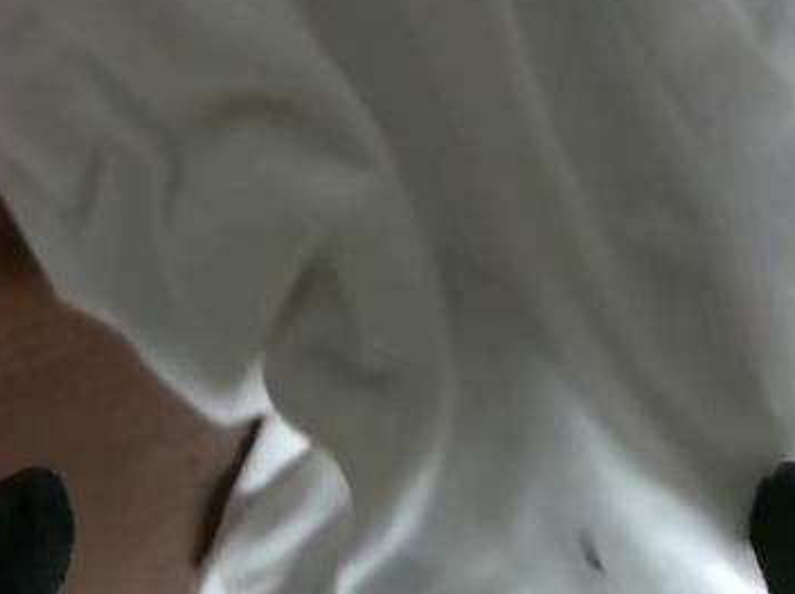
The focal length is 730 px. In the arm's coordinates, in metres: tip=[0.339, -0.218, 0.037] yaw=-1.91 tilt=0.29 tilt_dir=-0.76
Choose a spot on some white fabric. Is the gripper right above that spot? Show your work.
White fabric: at (483, 122)
Where the gripper would land: (384, 386)
Error right in the image ≈ 0.017 m
Error up in the image ≈ 0.048 m
Image right, in the arm's axes = (cos(yaw), sin(yaw)) = (cos(-1.91), sin(-1.91)) = (-0.333, -0.943)
Image up, in the arm's axes = (-sin(yaw), cos(yaw)) = (0.943, -0.333)
Move = error right × image right + error up × image up = 0.017 × (-0.333, -0.943) + 0.048 × (0.943, -0.333) = (0.040, -0.032) m
Target = tip + move = (0.339, -0.218) + (0.040, -0.032) = (0.379, -0.250) m
Distance to move = √(0.040² + (-0.032)²) = 0.051 m
Lined up (within 0.02 m)? 0.051 ≥ 0.02, so no
